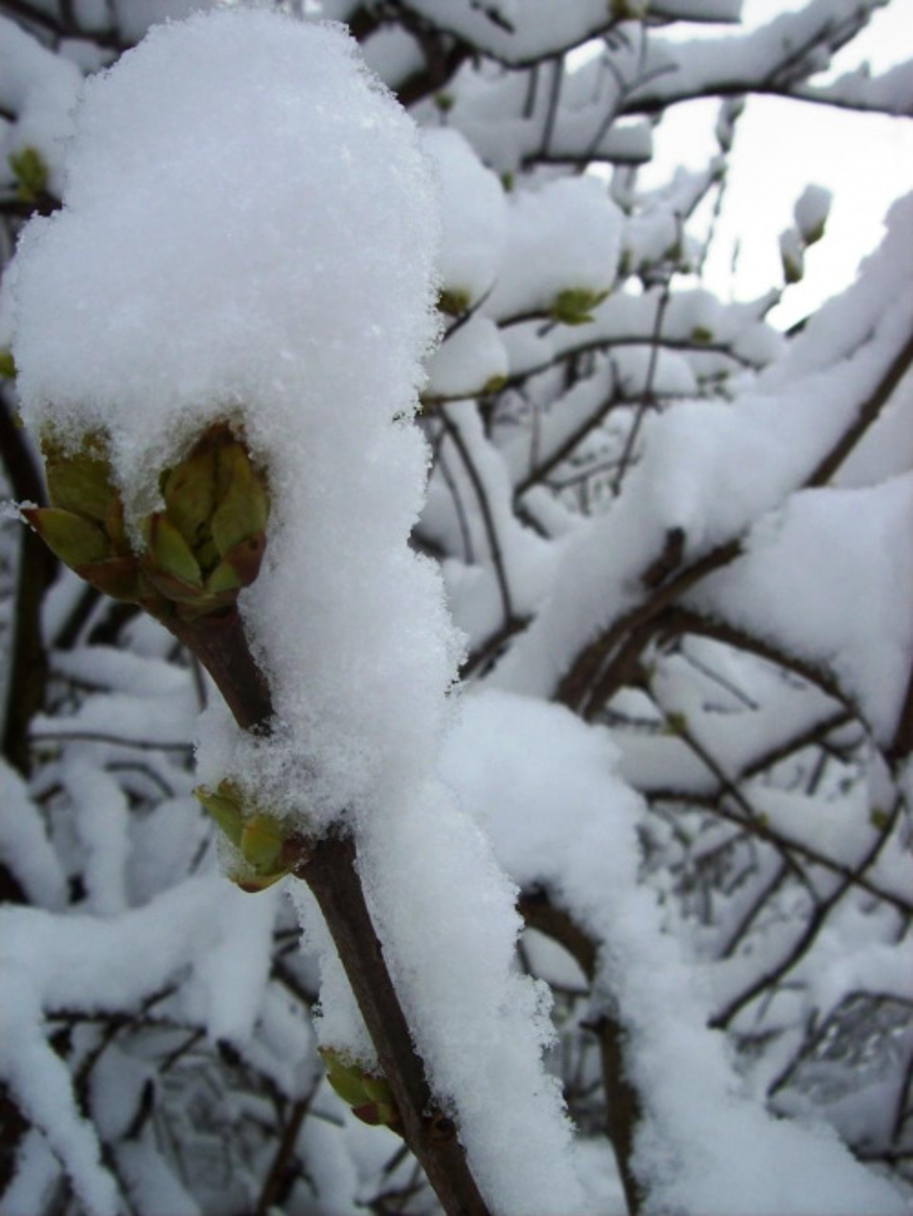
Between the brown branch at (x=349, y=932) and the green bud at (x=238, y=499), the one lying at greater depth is the brown branch.
